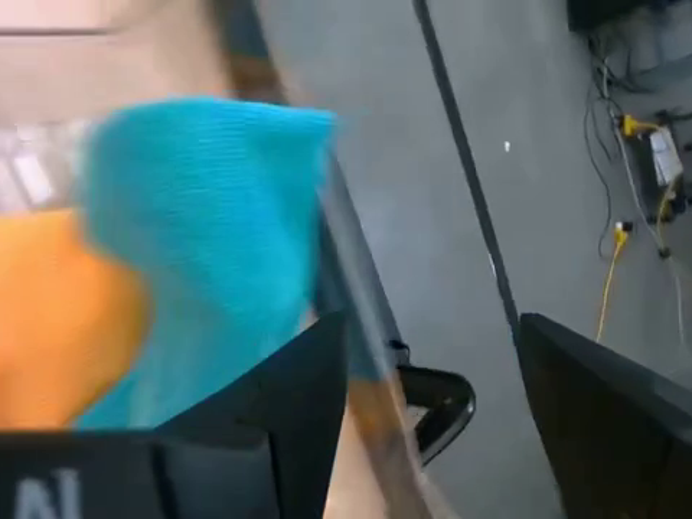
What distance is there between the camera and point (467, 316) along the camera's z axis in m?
1.671

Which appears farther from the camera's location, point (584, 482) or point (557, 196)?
point (557, 196)

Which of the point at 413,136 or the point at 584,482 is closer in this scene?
the point at 584,482

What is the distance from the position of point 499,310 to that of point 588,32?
1.585 meters

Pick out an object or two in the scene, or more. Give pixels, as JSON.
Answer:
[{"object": "turquoise towel", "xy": [196, 216]}]

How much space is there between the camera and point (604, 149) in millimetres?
2332

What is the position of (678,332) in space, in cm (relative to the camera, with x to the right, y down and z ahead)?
(203.5, 44.7, 269.3)

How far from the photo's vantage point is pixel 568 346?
8.5 cm

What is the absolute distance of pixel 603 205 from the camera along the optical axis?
2.291 m

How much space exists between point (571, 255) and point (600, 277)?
29.6 centimetres

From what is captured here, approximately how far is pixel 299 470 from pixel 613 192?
2712mm

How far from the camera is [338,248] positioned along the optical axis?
25.5 cm

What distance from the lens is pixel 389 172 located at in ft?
4.953

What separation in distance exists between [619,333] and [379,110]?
167.7 centimetres

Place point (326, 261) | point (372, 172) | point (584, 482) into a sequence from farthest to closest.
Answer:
point (372, 172)
point (326, 261)
point (584, 482)

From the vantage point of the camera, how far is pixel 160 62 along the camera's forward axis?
0.223 m

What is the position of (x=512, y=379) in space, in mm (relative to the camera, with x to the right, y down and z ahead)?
(654, 472, 1792)

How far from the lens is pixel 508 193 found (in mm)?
1822
